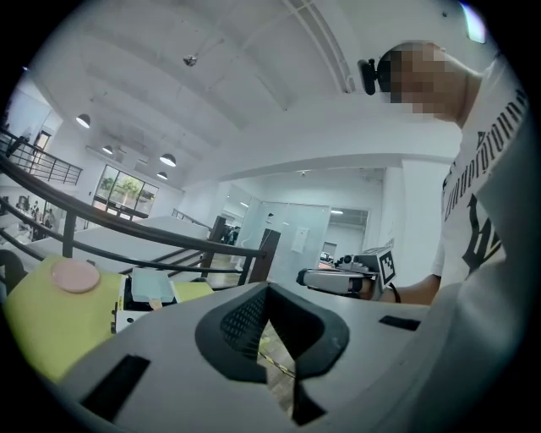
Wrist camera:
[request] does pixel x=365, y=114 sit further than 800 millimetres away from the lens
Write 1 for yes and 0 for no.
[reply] 1
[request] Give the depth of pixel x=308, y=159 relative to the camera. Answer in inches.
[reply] 58.2 inches
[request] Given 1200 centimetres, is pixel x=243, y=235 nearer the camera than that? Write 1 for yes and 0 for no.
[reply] 1
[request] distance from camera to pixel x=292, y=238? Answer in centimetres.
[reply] 371.0 centimetres
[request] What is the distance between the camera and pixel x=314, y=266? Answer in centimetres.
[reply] 309.1 centimetres
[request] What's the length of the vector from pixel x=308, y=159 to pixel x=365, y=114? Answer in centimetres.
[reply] 98.6 centimetres
